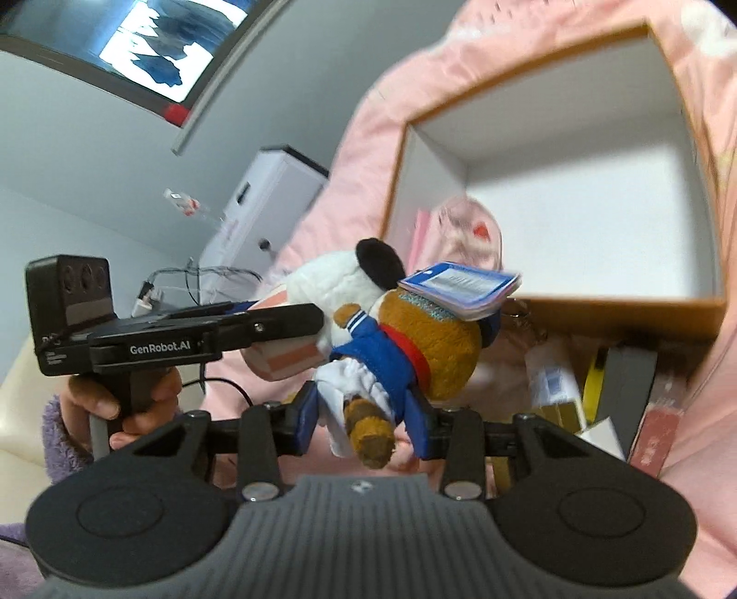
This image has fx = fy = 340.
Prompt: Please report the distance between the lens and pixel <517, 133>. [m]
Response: About 0.334 metres.

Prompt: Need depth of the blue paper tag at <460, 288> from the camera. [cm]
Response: About 15.3 centimetres.

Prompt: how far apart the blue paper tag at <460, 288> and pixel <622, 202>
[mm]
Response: About 232 millimetres.

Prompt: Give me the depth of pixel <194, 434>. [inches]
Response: About 2.9 inches.

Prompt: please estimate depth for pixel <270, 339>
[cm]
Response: About 17.9 centimetres.

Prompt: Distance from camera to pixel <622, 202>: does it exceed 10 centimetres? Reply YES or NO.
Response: YES.

